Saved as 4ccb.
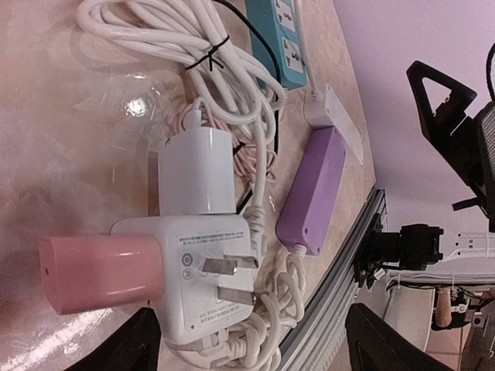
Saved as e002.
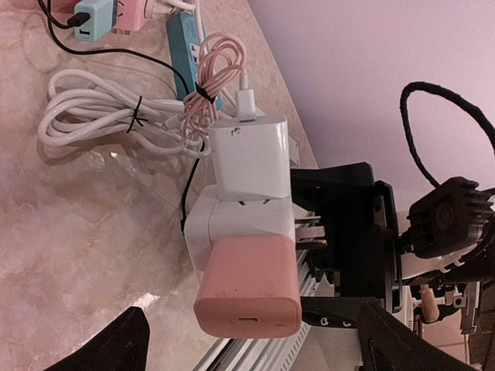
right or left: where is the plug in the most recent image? left
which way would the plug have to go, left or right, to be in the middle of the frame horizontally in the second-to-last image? left
